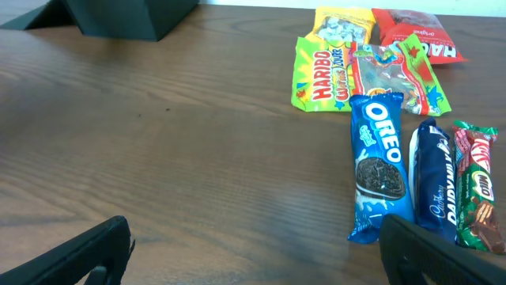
<question>Suppose a robot must pull the Oreo pack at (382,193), not push it, so it ends up further off-centre in the image. Which side of the Oreo pack should the gripper hold, right or left?</question>
<answer>right</answer>
<question>Pushing the Oreo pack away from the KitKat bar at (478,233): right or left, camera view?</question>
<answer>left</answer>
<question>Going by the picture, should the KitKat bar be shifted left or right to make it more off-centre?</question>
<answer>right</answer>
